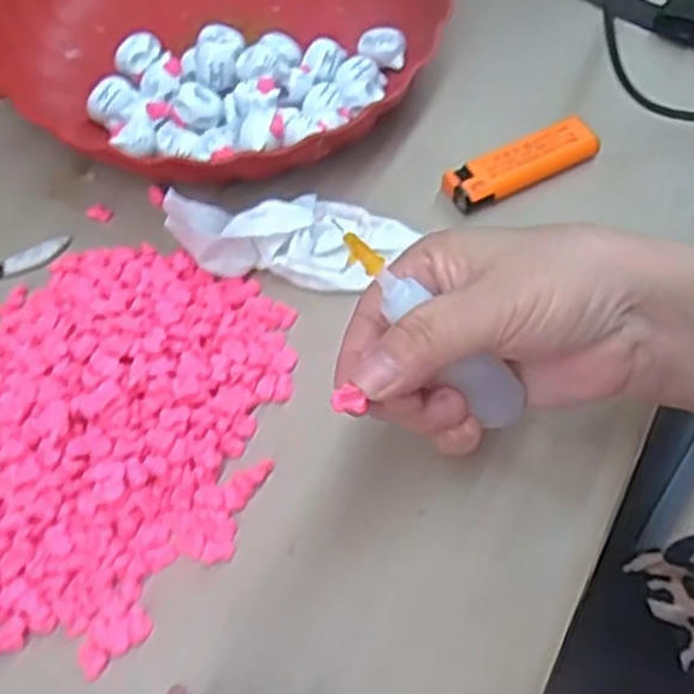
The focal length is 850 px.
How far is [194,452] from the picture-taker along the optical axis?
1.143 feet

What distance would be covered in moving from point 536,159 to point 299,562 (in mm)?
221

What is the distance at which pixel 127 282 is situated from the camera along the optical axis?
38.2cm

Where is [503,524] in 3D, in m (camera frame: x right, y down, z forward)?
(0.061, 0.068, 0.337)

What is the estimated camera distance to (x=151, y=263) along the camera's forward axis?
1.311 feet

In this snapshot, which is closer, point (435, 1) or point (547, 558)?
point (547, 558)

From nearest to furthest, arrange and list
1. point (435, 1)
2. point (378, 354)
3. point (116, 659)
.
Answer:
point (378, 354) → point (116, 659) → point (435, 1)

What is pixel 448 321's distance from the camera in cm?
27.0

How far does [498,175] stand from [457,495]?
0.159 metres

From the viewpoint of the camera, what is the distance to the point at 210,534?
1.115 ft

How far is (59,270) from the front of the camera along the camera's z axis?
0.407 metres

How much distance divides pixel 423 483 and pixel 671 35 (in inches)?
11.75

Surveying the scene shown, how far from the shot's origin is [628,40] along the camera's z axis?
1.555 ft

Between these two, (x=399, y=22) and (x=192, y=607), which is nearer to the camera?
(x=192, y=607)

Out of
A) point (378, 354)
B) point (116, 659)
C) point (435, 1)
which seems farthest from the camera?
point (435, 1)

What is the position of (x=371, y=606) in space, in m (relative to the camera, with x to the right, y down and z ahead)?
(0.010, 0.096, 0.327)

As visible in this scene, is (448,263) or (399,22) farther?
(399,22)

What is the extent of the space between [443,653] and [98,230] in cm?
25.5

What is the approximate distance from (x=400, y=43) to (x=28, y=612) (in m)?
0.328

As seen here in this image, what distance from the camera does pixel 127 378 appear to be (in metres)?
0.346

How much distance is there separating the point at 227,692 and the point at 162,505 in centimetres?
7.3

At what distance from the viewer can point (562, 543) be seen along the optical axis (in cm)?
33.6

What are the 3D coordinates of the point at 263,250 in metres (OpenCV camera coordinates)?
(-0.038, -0.045, 0.390)
